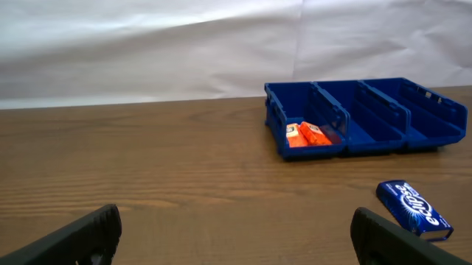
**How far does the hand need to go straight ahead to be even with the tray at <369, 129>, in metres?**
Roughly 0.347 metres ahead of the tips.

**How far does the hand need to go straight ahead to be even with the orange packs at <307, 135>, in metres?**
Roughly 0.285 metres ahead of the tips.

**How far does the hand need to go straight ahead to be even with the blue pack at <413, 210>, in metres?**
Roughly 0.145 metres ahead of the tips.

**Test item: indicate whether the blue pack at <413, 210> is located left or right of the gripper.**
Should be right.

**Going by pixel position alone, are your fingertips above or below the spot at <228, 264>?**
In the camera image, the fingertips are above the spot at <228, 264>.

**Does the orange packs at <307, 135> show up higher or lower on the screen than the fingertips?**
The orange packs at <307, 135> is higher in the image.

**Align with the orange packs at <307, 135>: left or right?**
Right, judging by the image.

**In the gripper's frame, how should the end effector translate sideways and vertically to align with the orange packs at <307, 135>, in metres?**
Move 0.108 metres right and 0.105 metres down.

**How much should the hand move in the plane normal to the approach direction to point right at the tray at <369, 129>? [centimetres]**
In the gripper's own frame, pointing the fingers straight at the tray at <369, 129> calls for a shift of 23.7 centimetres right and 11.9 centimetres down.

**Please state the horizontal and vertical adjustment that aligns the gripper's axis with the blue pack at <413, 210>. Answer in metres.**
The gripper should go 0.199 metres right and 0.125 metres down.

